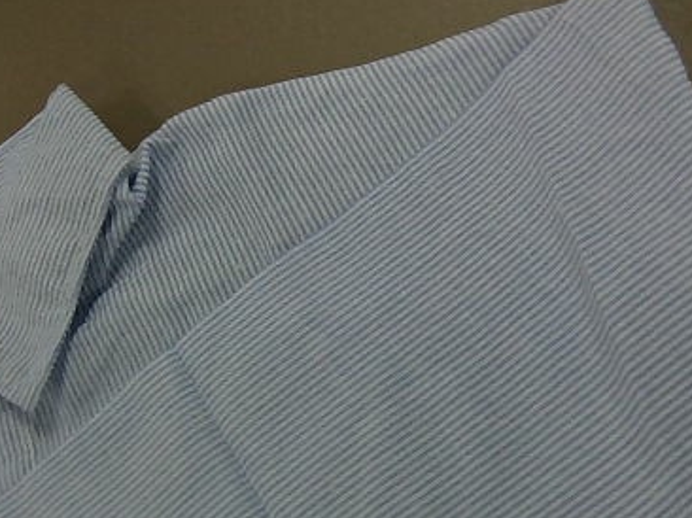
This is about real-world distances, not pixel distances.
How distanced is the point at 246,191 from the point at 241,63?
0.053 m

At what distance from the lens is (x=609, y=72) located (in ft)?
0.920

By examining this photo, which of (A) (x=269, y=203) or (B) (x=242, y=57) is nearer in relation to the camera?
(A) (x=269, y=203)

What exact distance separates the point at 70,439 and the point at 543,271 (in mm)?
174

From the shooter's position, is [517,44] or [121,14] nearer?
[517,44]

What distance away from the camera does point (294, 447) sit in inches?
11.09

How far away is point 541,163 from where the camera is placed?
0.282 m

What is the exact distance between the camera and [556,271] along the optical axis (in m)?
0.271

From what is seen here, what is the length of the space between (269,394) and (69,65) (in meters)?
0.165

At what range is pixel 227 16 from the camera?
0.340 metres

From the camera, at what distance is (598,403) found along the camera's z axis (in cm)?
25.8

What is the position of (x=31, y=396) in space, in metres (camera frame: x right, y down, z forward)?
(-0.112, 0.049, 0.308)

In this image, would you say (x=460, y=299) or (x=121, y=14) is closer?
(x=460, y=299)

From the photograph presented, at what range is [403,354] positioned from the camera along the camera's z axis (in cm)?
28.0

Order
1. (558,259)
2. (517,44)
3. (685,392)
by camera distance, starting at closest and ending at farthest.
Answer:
(685,392) → (558,259) → (517,44)

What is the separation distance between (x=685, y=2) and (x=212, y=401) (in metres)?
0.202

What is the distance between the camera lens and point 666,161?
0.885ft

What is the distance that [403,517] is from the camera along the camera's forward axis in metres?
0.265

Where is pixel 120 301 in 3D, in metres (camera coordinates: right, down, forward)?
(-0.082, 0.015, 0.316)

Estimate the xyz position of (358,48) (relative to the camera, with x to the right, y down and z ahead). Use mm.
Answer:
(4, -75, 319)

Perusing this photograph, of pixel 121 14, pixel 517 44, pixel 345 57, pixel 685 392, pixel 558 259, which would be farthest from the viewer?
pixel 121 14

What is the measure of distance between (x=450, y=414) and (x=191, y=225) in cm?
12.0

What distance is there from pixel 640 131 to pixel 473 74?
60 mm
